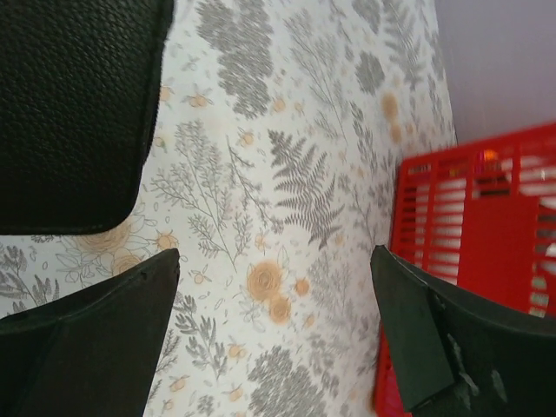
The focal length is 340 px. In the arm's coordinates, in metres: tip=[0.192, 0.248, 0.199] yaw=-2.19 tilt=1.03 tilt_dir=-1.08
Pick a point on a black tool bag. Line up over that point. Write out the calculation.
Black tool bag: at (82, 60)
Spot straight below the gripper: (150, 234)
Offset right in the image ≈ -0.074 m
Offset up in the image ≈ 0.066 m
Image right, in the arm's axes = (cos(yaw), sin(yaw)) = (cos(-2.19), sin(-2.19)) = (-0.580, -0.814)
Image up, in the arm's axes = (-sin(yaw), cos(yaw)) = (0.814, -0.580)
Move = offset right · image right + offset up · image up = -0.074 · (-0.580, -0.814) + 0.066 · (0.814, -0.580) = (0.097, 0.022) m
Goal = tip + move = (0.192, 0.248) + (0.097, 0.022) = (0.289, 0.270) m
Length of the move = √(0.097² + 0.022²) = 0.099 m
Lined up before moving (within 0.02 m)? 0.099 ≥ 0.02, so no
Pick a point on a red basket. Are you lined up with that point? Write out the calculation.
Red basket: at (475, 208)
Spot straight below the gripper: (150, 234)
Offset right in the image ≈ 0.339 m
Offset up in the image ≈ 0.024 m
Image right, in the arm's axes = (cos(yaw), sin(yaw)) = (cos(-2.19), sin(-2.19)) = (-0.580, -0.814)
Image up, in the arm's axes = (-sin(yaw), cos(yaw)) = (0.814, -0.580)
Move = offset right · image right + offset up · image up = 0.339 · (-0.580, -0.814) + 0.024 · (0.814, -0.580) = (-0.177, -0.290) m
Goal = tip + move = (0.192, 0.248) + (-0.177, -0.290) = (0.015, -0.042) m
Length of the move = √((-0.177)² + (-0.290)²) = 0.340 m
Lined up (within 0.02 m)? 0.340 ≥ 0.02, so no
